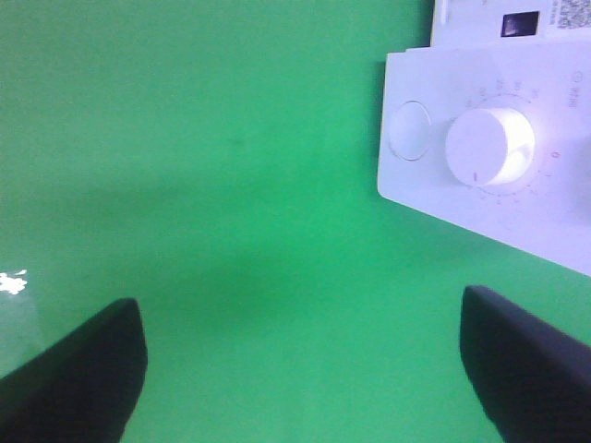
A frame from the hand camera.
Query: How far does the round button @ (409, 132) sit from the gripper fingertips (cm)?
Result: 17.8 centimeters
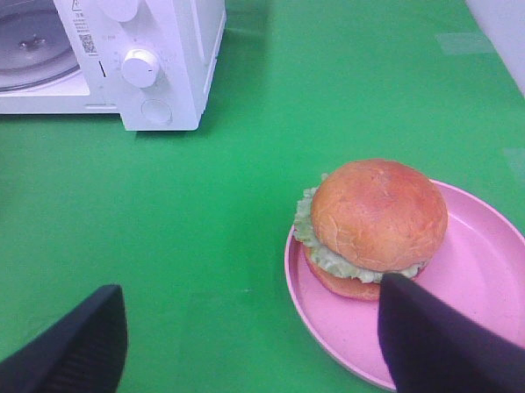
Query: How far does the burger @ (376, 215) sit from the gripper fingertips (cm)?
Result: 23.0 centimeters
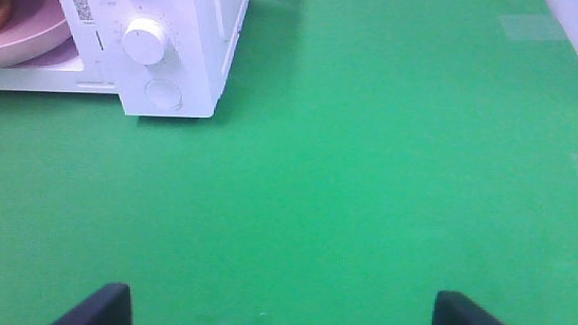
Query: How far does the microwave @ (181, 25) sit from the gripper fingertips (cm)?
Result: 38.6 centimeters
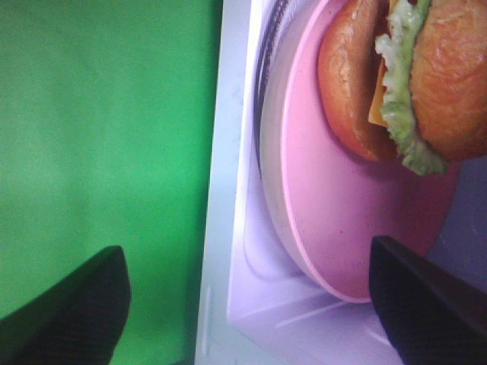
Query: How far does the bowl @ (343, 204) sit from the gripper fingertips (cm)?
Result: 15.9 centimeters
